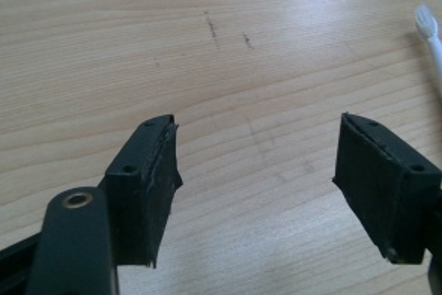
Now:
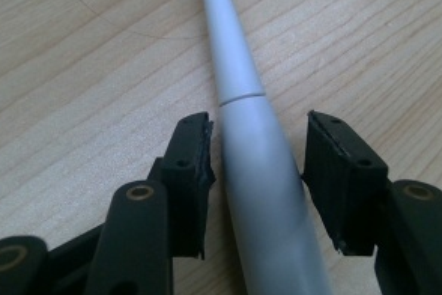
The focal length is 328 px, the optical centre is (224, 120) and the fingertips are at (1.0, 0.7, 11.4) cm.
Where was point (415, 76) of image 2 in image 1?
out of view
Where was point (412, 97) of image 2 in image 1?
out of view
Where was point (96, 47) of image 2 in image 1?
[361, 73]
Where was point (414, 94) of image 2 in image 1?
out of view
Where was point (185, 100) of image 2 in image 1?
[416, 108]
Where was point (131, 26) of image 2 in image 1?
[380, 68]
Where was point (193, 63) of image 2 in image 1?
[419, 92]
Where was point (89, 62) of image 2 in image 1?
[357, 78]
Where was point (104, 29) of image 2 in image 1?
[365, 66]
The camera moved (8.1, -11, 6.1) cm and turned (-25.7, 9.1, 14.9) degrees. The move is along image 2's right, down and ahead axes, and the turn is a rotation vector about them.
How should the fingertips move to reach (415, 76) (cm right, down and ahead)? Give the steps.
In image 1: out of view, so can't triangulate
Estimated depth ~ 12.6 cm
Right of the camera = (x - centre x) * depth / focal length = (415 - 224) * 12.6 / 328 = 7.3 cm
Down from the camera = (y - centre y) * depth / focal length = (76 - 120) * 12.6 / 328 = -1.7 cm
From the fingertips = (right, down, depth) - fingertips = (7.3, -1.7, 12.6) - (1.0, 0.7, 11.4) = (6.3, -2.4, 1.2) cm
Between the fingers? no
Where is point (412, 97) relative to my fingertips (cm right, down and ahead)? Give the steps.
In image 1: out of view, so can't triangulate
Estimated depth ~ 12.4 cm
Right of the camera = (x - centre x) * depth / focal length = (412 - 224) * 12.4 / 328 = 7.1 cm
Down from the camera = (y - centre y) * depth / focal length = (97 - 120) * 12.4 / 328 = -0.9 cm
From the fingertips = (right, down, depth) - fingertips = (7.1, -0.9, 12.4) - (1.0, 0.7, 11.4) = (6.1, -1.6, 1.0) cm
Between the fingers? no
